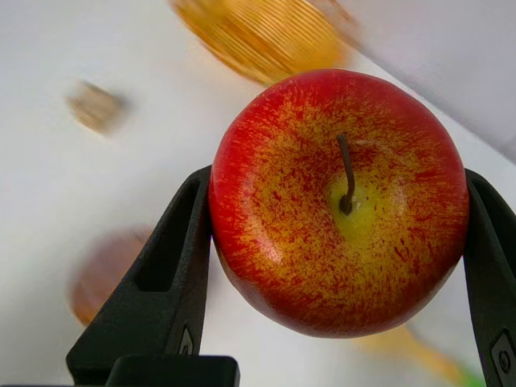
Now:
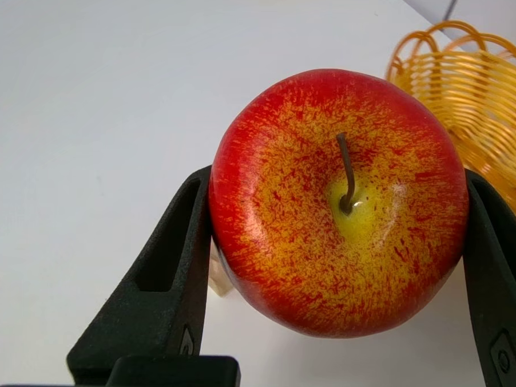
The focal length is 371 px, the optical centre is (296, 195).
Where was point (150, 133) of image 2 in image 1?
[25, 66]
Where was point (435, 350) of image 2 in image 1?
hidden
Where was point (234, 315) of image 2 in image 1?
[116, 158]
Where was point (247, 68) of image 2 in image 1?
[89, 11]
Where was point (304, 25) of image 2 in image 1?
out of view
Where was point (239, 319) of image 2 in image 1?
[120, 159]
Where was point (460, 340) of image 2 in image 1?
hidden
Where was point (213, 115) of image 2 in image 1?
[71, 48]
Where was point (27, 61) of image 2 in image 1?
out of view
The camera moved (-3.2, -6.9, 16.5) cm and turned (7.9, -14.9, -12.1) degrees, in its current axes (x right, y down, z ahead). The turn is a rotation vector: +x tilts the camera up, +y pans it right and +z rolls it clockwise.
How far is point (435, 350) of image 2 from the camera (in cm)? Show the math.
In image 1: hidden, so can't triangulate
Depth ≈ 18.4 cm
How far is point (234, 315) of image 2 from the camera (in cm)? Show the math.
In image 1: (116, 158)
Lens distortion: small
Without the rotation = (116, 158) rotated by (-7.9, 14.9, 12.1) degrees = (230, 186)
Shift in y = 186 − 315 = -129 px
Pixels from centre = 186 − 195 = -9 px
Depth = (focal length × move down − pixels from centre × move ahead) ÷ shift = (371 × (-6.9) − (-9) × 16.5) ÷ (-129) = (-2559.9 − (-148.5)) ÷ (-129) = -2411.4 ÷ (-129) = 18.7 cm
